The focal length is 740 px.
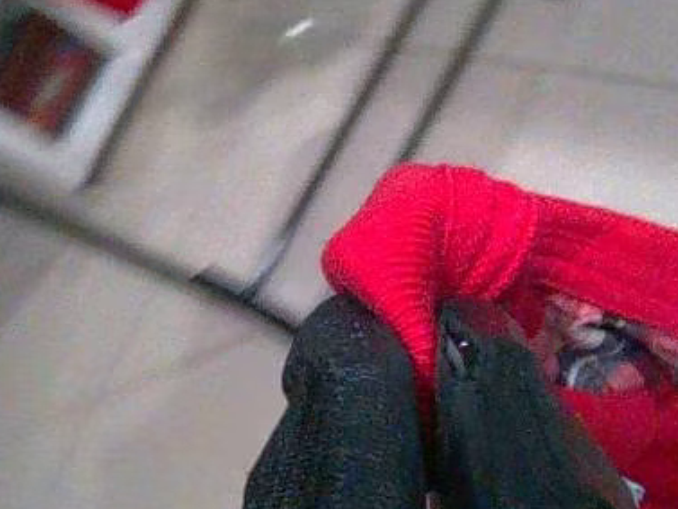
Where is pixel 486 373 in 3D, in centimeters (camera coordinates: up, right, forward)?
(-1.1, 1.4, 6.9)

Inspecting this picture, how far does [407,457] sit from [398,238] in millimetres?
31

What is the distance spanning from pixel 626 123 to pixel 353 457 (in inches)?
37.85

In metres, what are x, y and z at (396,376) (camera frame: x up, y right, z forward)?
(-0.012, 0.006, 0.071)

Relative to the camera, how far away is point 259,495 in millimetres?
64

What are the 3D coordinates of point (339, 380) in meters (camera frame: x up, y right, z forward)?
(-0.012, 0.000, 0.069)

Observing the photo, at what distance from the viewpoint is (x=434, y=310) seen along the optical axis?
8.3 centimetres

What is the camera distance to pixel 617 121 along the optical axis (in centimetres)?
93.7

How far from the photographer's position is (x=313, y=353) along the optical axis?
0.239 ft

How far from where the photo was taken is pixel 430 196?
9.7 cm

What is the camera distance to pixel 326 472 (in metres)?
0.061

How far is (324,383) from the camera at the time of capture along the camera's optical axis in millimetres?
69

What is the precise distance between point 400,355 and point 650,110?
3.129 feet

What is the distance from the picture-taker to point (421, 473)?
2.56 inches

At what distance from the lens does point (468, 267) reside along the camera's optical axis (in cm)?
9.8
